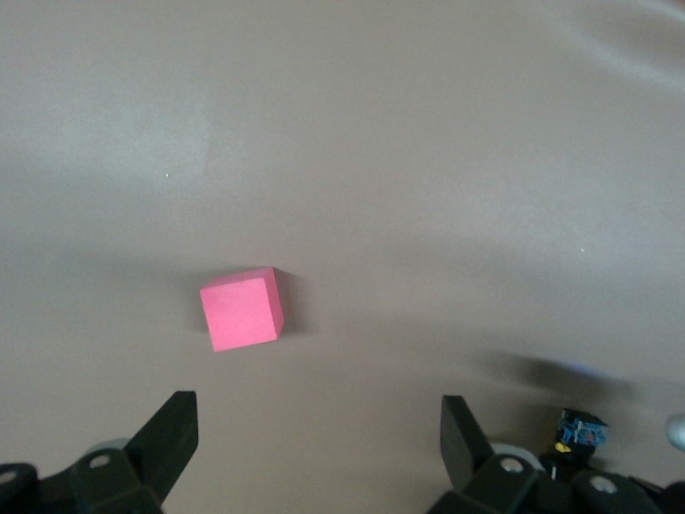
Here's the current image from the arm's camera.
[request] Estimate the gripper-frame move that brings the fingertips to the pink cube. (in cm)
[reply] Left by 8.4 centimeters / up by 0.5 centimeters / forward by 20.9 centimeters
